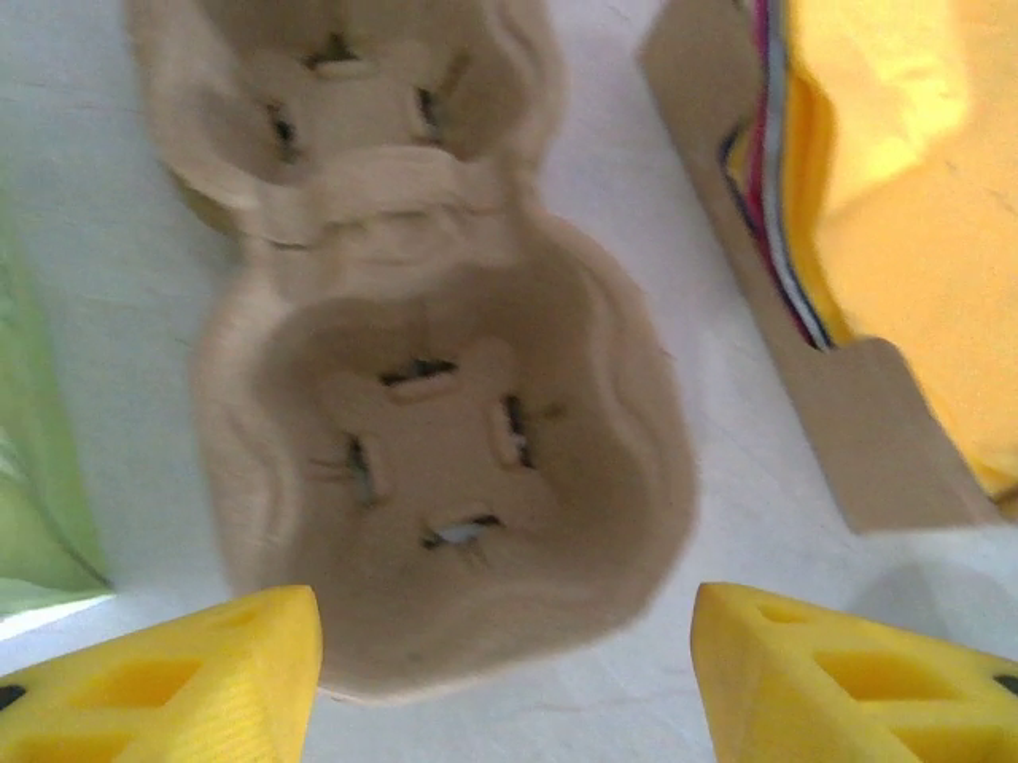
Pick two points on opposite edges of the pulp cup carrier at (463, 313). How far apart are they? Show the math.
Physical size ≈ 10.0 cm
Endpoints: (197, 359), (634, 284)
Size in pixels = √((634 - 197)² + (359 - 284)²) = 443 px
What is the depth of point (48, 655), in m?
0.166
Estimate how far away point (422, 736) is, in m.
0.179
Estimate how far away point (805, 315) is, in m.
0.208
